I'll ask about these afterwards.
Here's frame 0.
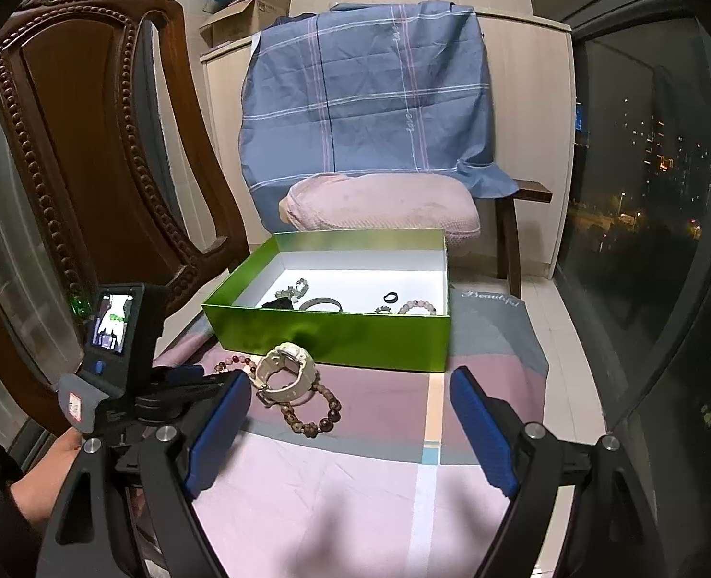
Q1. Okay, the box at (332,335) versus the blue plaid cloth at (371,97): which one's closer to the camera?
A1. the box

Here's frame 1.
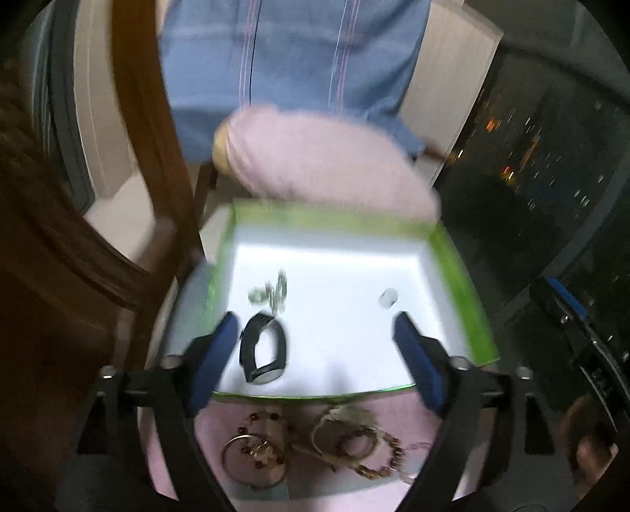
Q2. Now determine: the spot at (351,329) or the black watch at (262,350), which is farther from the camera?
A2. the spot at (351,329)

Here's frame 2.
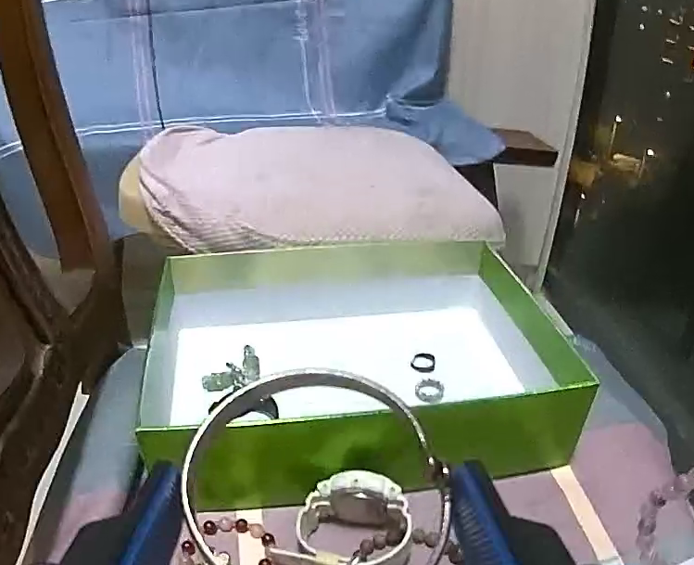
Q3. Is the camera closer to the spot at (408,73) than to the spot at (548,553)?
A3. no

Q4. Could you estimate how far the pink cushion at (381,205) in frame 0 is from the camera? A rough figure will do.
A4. about 0.51 m

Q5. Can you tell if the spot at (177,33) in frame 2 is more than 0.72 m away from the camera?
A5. yes

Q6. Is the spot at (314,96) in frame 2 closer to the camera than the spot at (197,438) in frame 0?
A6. no

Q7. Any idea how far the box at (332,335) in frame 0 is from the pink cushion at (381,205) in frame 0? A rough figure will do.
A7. about 0.30 m

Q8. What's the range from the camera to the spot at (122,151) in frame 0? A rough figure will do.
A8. about 0.24 m

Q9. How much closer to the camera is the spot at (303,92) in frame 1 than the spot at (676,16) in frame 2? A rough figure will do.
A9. 0.17 m

